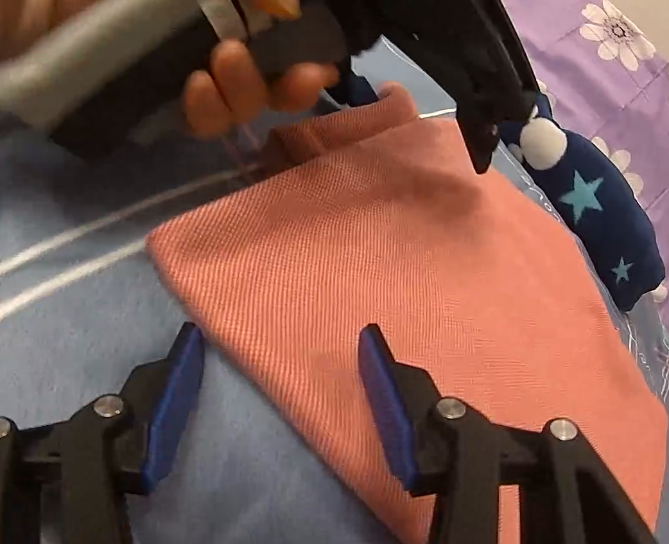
**The spot at pixel (216, 523) or the spot at pixel (480, 41), which one's closer? Reply in plain English.**
The spot at pixel (216, 523) is closer.

**Say the depth of the spot at pixel (471, 32). [centimeters] Reply in plain English.**
Its depth is about 11.2 centimeters.

**Measure the spot at pixel (471, 32) to the spot at pixel (144, 353), straight line. [centimeters] Reply in plain English.**
Close to 14.8 centimeters.

**Camera-to-spot at pixel (144, 353) range? [centimeters] Reply in plain English.**
Somewhere near 10.4 centimeters.

